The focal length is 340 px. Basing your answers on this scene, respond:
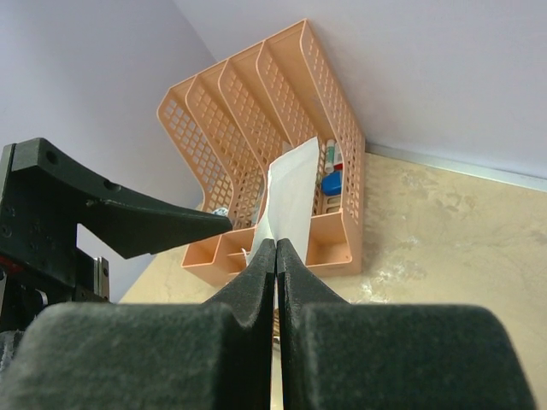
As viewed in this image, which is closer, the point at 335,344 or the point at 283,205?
the point at 335,344

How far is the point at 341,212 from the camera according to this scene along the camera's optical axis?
1.685ft

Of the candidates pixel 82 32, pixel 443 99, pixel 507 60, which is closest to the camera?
pixel 507 60

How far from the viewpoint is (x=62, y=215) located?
0.17 meters

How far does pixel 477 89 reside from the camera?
0.45 m

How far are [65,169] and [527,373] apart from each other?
47.3 centimetres

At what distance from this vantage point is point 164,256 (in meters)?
0.85

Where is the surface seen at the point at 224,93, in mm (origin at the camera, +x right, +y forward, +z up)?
(-96, 586, 203)

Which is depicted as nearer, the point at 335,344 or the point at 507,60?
the point at 335,344

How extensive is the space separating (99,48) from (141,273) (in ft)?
1.79

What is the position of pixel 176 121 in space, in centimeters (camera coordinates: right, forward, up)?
(-21.3, 69.3, 18.2)

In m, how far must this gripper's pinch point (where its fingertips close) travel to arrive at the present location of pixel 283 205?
0.02

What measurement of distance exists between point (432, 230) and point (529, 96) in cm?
21.5

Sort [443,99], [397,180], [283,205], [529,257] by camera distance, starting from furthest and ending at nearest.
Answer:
1. [397,180]
2. [443,99]
3. [529,257]
4. [283,205]

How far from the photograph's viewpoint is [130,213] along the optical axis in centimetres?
18.8

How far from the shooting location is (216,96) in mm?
678

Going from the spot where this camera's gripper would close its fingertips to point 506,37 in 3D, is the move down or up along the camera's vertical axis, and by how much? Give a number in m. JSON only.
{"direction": "up", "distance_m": 0.209}

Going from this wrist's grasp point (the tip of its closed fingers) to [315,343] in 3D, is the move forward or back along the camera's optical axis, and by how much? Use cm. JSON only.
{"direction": "back", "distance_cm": 11.7}

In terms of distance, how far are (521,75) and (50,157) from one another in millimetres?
483

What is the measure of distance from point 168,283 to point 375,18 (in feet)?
2.19

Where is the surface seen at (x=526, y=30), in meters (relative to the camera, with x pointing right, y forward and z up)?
(0.264, 0.355, 0.192)

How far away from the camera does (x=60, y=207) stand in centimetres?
17.1

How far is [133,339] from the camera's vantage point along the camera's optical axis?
3.2 centimetres

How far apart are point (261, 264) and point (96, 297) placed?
123mm

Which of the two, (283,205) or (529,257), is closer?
(283,205)

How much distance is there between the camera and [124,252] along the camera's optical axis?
218 millimetres

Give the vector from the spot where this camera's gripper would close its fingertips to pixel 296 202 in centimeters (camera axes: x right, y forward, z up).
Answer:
(1.0, 1.7, 1.9)
